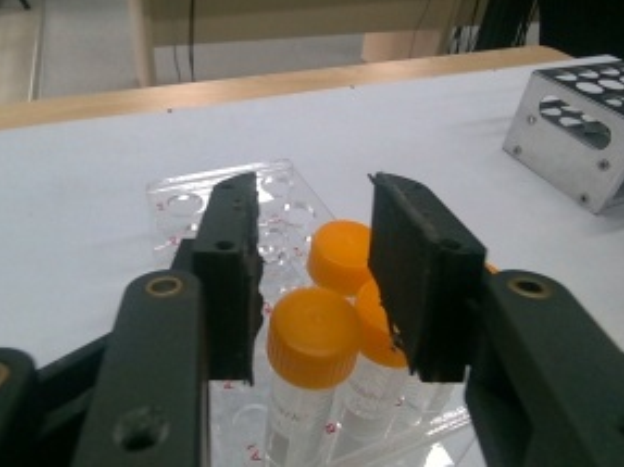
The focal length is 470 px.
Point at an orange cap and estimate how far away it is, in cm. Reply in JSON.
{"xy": [314, 331], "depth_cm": 9.2}
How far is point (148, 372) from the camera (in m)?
0.054
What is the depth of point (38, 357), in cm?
23.5
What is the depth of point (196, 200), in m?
0.228
